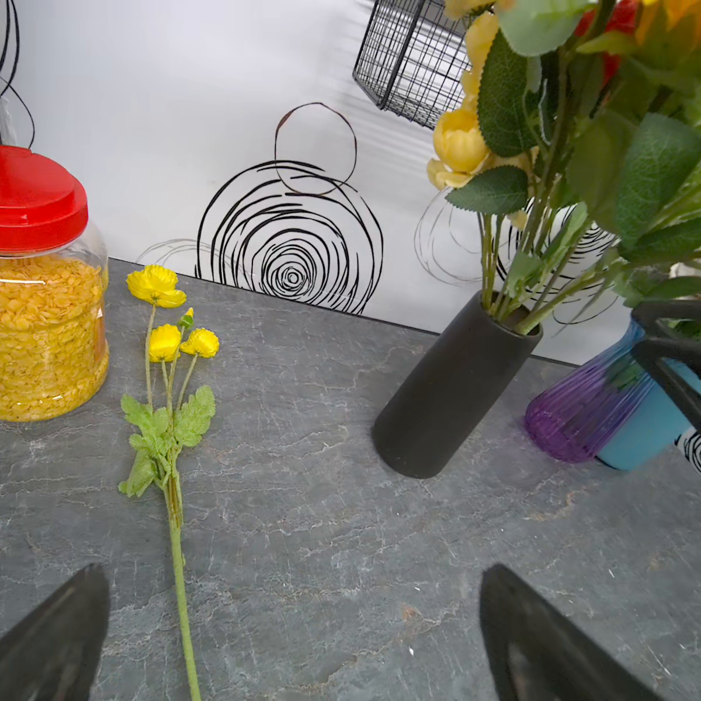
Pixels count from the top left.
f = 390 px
The black vase on the left side of the tool? Answer: no
please estimate depth for the black vase Answer: 371 millimeters
